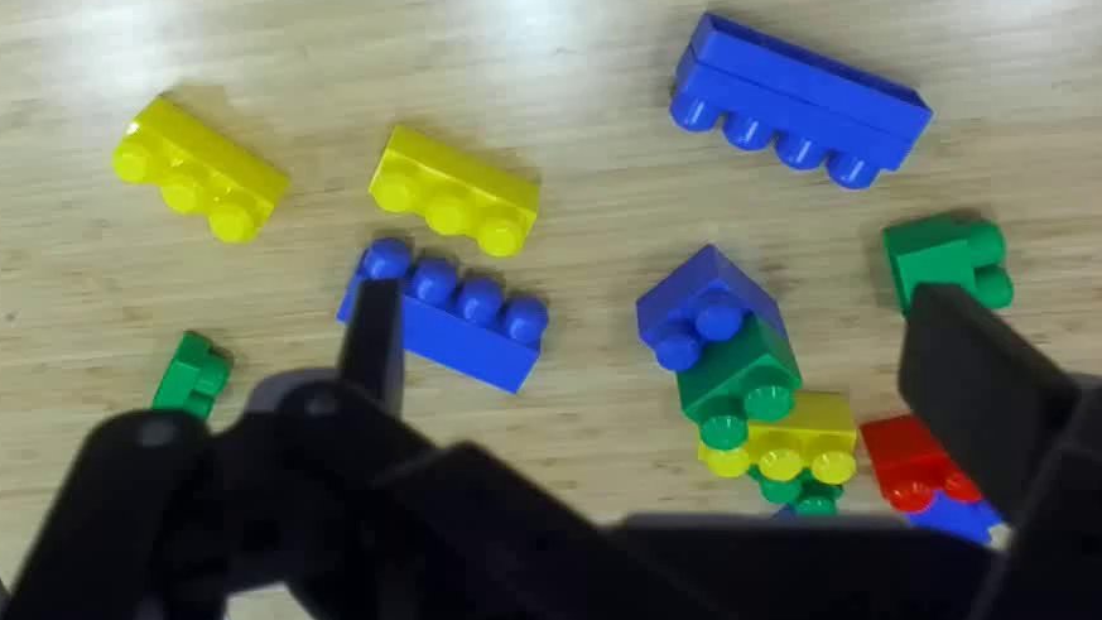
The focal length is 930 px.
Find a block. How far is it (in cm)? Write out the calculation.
Pixel: (800, 102)
Edge pixels: (678, 63), (909, 151)
Span in the image = √((909 − 678)² + (151 − 63)²) = 247 px
Real span ≈ 13.6 cm
Depth = focal length × real span ÷ span in the image = 930 × 13.6 ÷ 247 = 51.2 cm
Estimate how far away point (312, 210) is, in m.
0.598
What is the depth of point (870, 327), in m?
0.601
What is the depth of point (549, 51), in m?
0.526
